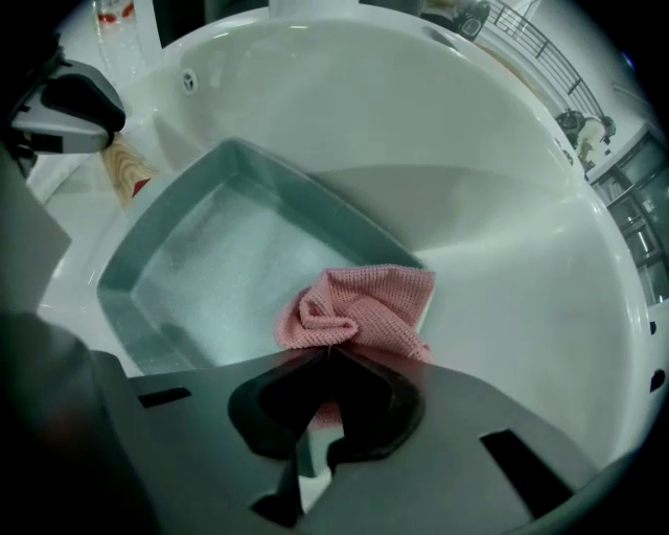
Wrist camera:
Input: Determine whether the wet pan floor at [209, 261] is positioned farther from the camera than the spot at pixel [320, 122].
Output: Yes
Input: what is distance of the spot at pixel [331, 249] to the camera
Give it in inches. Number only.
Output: 5.2
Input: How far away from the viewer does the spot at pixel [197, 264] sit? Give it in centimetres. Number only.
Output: 10.0
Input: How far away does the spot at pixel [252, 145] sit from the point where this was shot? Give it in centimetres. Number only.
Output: 10.0
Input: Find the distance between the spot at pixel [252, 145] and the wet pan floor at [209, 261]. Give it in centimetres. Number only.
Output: 9.8
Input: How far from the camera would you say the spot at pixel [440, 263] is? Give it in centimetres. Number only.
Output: 10.7
